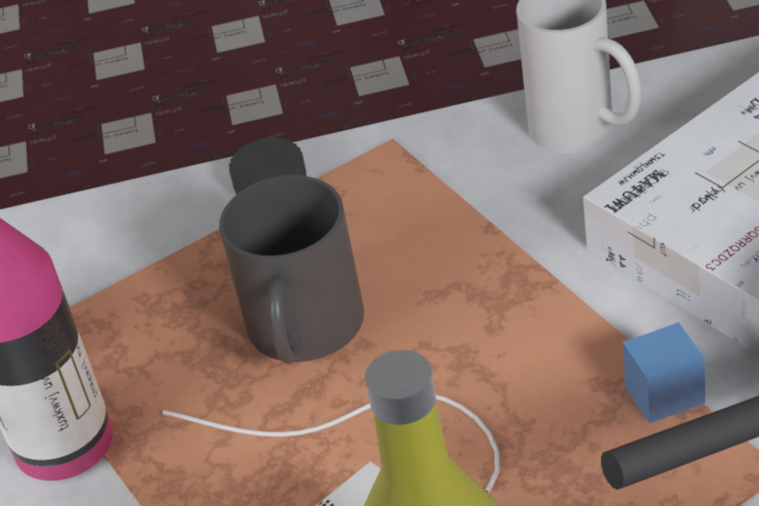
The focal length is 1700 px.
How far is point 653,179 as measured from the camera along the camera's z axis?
1211 mm

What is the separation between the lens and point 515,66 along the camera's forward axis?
8.799 feet

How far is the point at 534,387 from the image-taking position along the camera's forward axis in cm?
114.8

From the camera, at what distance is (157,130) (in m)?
2.690

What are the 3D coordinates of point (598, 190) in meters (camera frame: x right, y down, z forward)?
(0.156, -0.045, 1.211)

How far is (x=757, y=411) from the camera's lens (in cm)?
94.2

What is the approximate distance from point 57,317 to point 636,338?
1.220 ft

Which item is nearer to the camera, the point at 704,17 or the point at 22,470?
the point at 22,470

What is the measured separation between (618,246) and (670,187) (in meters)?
0.055

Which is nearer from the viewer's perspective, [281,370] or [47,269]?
[47,269]

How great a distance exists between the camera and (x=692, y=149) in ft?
4.034

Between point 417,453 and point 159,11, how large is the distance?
2.262 metres

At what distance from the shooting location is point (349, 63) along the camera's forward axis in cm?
275.0

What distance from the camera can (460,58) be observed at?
271.9 cm

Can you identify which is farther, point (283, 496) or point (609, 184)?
point (609, 184)

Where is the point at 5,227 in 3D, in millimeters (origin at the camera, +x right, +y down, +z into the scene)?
(-229, -16, 1041)

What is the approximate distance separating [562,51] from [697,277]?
8.44 inches
